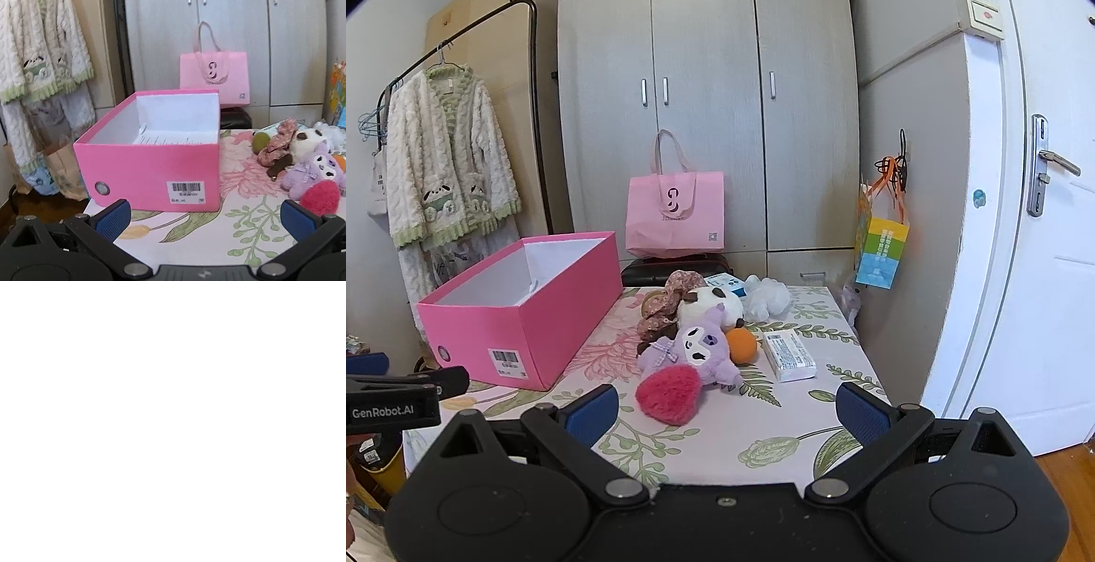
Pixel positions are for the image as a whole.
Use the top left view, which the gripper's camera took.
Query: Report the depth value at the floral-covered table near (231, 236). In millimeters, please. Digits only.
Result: 272
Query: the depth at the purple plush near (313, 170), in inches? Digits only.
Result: 12
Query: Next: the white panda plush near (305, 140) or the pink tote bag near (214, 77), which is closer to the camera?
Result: white panda plush
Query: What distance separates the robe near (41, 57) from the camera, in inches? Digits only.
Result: 34
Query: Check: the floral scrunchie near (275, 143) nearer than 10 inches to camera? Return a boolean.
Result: false
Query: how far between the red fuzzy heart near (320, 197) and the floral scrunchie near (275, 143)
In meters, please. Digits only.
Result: 0.14
